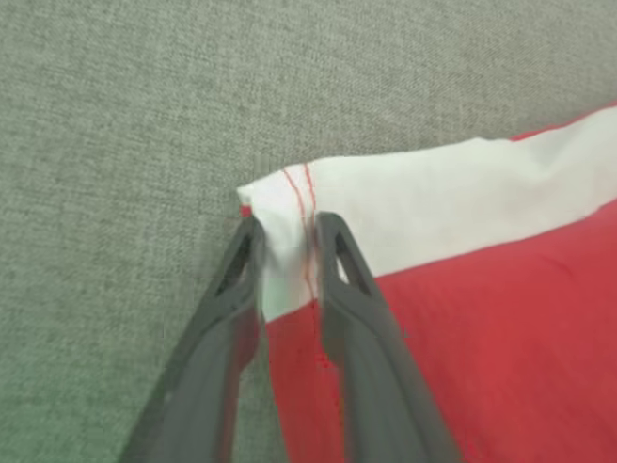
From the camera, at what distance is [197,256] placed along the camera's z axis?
11.1 centimetres

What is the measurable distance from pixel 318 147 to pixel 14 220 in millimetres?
79

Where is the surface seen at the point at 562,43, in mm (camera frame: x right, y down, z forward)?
(106, -79, 191)

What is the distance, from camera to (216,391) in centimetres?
6.6

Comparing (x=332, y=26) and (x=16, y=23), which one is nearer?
(x=16, y=23)

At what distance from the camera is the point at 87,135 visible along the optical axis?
107mm

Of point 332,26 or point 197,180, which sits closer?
point 197,180

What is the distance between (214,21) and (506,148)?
0.322 ft

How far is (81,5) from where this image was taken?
11.4cm

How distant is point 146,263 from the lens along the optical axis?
4.18 inches

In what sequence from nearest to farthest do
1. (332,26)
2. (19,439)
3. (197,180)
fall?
(19,439) → (197,180) → (332,26)

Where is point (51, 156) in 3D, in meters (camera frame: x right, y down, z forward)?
(-0.060, -0.017, 0.103)

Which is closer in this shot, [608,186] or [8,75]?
[8,75]

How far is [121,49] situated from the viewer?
11.5 cm

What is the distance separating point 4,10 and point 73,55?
0.02 meters

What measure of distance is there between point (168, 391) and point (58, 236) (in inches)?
2.17

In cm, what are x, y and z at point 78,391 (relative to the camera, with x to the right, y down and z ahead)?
(-5.0, 3.5, 9.7)

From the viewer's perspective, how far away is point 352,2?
15.0 centimetres

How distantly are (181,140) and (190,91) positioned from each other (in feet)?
0.05

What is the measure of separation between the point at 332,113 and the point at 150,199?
6.0 cm

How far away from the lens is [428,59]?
156 mm

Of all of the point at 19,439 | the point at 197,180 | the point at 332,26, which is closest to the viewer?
the point at 19,439

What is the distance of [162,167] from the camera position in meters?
0.11
